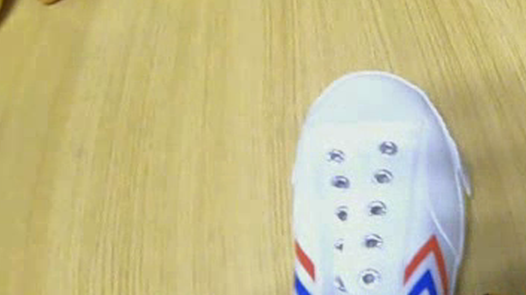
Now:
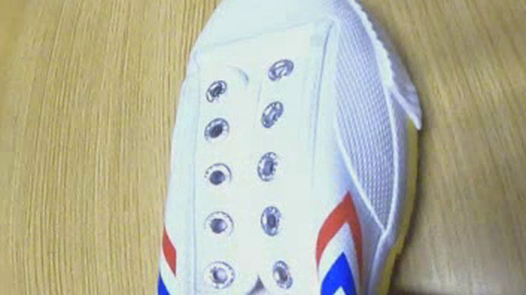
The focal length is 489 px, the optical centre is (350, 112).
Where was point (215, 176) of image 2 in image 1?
[340, 214]
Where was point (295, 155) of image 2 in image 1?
[399, 208]
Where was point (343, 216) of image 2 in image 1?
[429, 250]
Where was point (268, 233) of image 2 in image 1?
[379, 255]
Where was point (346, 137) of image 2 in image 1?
[433, 203]
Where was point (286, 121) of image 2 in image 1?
[393, 183]
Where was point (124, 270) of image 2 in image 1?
[207, 294]
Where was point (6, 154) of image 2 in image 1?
[67, 182]
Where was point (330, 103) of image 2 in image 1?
[423, 177]
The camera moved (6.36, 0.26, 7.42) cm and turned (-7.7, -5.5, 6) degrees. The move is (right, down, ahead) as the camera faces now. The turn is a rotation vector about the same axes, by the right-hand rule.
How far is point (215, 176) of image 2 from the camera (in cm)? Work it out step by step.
Match in image 1: (340, 214)
Lens distortion: too large to triangulate
Depth by eye: about 16.1 cm
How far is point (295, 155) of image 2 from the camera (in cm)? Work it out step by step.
Match in image 1: (399, 208)
Lens distortion: too large to triangulate
Depth by eye: about 15.3 cm
